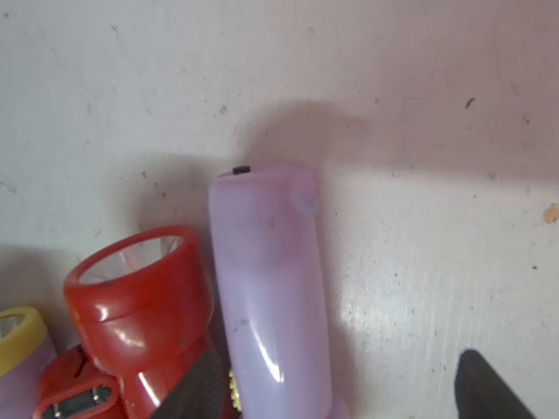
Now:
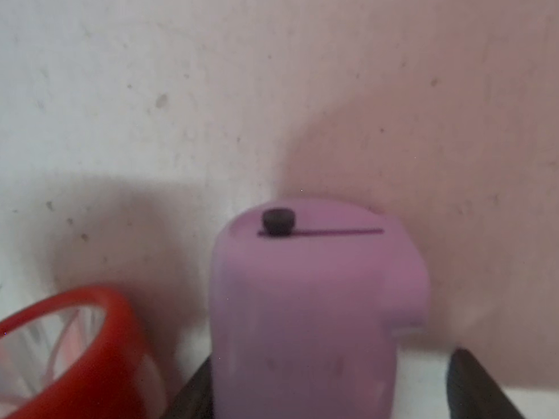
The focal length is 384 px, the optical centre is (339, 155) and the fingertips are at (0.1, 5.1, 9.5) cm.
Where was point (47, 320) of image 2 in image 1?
[146, 242]
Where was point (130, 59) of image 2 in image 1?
[207, 85]
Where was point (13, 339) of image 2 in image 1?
[129, 250]
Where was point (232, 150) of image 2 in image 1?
[262, 139]
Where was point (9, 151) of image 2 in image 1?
[123, 139]
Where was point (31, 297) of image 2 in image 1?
[123, 235]
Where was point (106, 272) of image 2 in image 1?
[175, 218]
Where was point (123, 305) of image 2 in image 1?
[191, 232]
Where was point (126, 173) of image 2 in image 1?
[197, 153]
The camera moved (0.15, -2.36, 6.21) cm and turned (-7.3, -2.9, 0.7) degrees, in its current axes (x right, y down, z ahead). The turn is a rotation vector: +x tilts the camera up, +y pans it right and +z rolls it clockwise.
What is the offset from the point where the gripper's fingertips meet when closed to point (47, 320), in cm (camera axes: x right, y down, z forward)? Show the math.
In image 1: (146, 242)
Lens distortion: small
Corrected for the turn = (146, 242) rotated by (7.3, 2.9, -0.7) degrees = (174, 192)
Parallax in y = 192 - 320 = -128 px
Pixels from centre = 192 - 155 = 37 px
Depth = (focal length * move down - pixels from centre * move ahead) / parallax = (384 * (-2.36) - 37 * 6.21) / (-128) = (-906.24 - 229.77) / (-128) = -1136.01 / (-128) = 8.9 cm
Right of the camera ~ -6.8 cm
Down from the camera ~ 3.6 cm
Offset = (right, down, depth) - fingertips = (-6.8, 3.6, 8.9) - (0.1, 5.1, 9.5) = (-6.9, -1.5, -0.6) cm
Between the fingers? no
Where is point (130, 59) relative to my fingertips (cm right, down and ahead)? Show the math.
In image 1: (207, 85)
Lens distortion: small
Corrected for the turn = (207, 85) rotated by (7.3, 2.9, -0.7) degrees = (223, 36)
Parallax in x = 223 - 130 = 93 px
Pixels from centre = 223 - 339 = -116 px
Depth = (focal length * move right - pixels from centre * move ahead) / parallax = (384 * 0.15 - (-116) * 6.21) / 93 = (57.6 - (-720.36)) / 93 = 777.96 / 93 = 8.4 cm
Right of the camera = (x - centre x) * depth / focal length = (130 - 339) * 8.4 / 384 = -4.6 cm
Down from the camera = (y - centre y) * depth / focal length = (59 - 155) * 8.4 / 384 = -2.1 cm
Offset = (right, down, depth) - fingertips = (-4.6, -2.1, 8.4) - (0.1, 5.1, 9.5) = (-4.7, -7.2, -1.1) cm
Between the fingers? no
